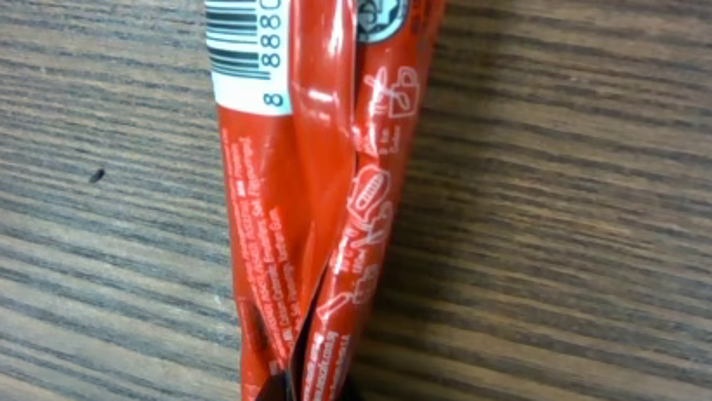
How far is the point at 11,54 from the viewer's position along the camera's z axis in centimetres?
9.0

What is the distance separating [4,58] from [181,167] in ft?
0.119

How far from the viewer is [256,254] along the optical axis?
0.074m

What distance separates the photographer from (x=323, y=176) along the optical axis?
7.0 centimetres

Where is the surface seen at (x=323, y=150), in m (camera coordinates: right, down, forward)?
(-0.004, -0.006, 0.069)

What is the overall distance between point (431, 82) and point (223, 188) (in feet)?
0.119

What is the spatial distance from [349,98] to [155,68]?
3.6cm

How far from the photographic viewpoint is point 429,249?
0.083 m

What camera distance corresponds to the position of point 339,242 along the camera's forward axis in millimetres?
70

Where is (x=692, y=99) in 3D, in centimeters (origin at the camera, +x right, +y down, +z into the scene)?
(4.0, -1.2, 6.9)

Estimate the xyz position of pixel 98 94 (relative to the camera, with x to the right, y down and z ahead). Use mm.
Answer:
(-42, -17, 88)

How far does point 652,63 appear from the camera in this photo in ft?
0.227

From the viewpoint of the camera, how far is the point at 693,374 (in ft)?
0.264

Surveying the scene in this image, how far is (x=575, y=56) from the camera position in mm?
71

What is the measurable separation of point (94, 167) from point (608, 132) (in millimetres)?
79

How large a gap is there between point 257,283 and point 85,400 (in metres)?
0.063

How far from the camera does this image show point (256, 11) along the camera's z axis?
65mm

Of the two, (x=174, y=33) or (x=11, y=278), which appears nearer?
(x=174, y=33)

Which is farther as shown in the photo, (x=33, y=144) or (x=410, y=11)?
(x=33, y=144)
